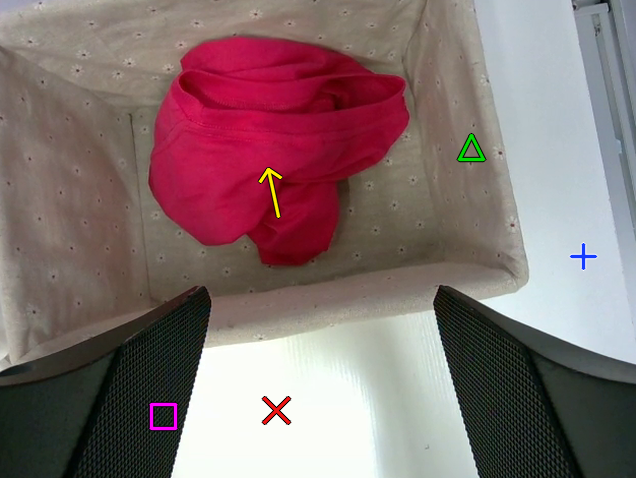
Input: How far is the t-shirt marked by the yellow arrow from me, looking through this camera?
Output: 34.6 centimetres.
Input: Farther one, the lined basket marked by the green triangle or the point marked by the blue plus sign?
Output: The point marked by the blue plus sign.
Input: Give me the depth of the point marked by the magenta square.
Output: 10.8 centimetres.
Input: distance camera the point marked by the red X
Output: 43.4 centimetres.
